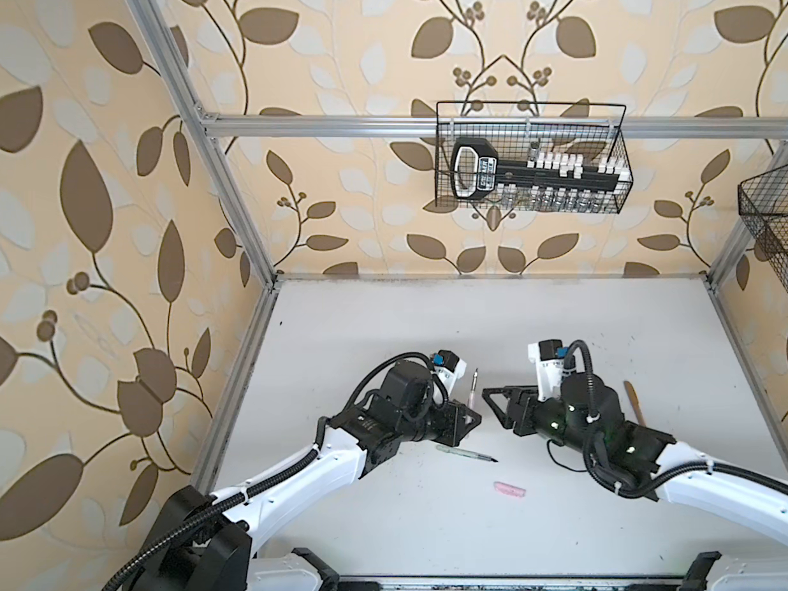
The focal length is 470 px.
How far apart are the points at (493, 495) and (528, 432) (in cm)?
24.9
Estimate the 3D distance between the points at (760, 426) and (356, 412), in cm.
82.2
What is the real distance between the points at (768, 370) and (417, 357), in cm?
82.7
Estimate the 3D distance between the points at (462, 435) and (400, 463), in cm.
20.5
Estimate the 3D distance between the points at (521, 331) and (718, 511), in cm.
64.7
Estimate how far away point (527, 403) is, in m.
0.675
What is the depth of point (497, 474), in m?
0.911
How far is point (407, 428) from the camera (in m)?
0.685
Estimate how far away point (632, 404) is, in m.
0.983
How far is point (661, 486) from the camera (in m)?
0.548
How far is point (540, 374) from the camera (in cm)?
69.9
